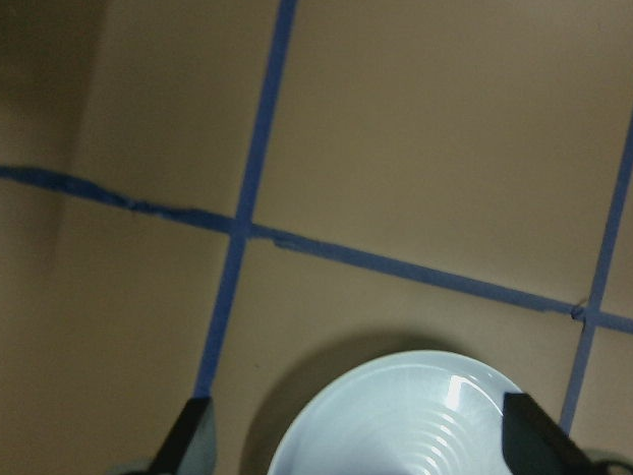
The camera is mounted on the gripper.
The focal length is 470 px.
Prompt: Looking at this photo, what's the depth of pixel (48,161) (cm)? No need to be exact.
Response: 26 centimeters

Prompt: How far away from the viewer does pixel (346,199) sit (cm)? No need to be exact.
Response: 29 centimeters

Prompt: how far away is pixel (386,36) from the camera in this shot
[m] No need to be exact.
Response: 0.29 meters

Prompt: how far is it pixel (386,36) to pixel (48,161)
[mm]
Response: 208 millimeters

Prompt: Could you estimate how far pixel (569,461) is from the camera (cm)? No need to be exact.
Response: 11 centimeters

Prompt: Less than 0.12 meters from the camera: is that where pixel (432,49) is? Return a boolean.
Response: False

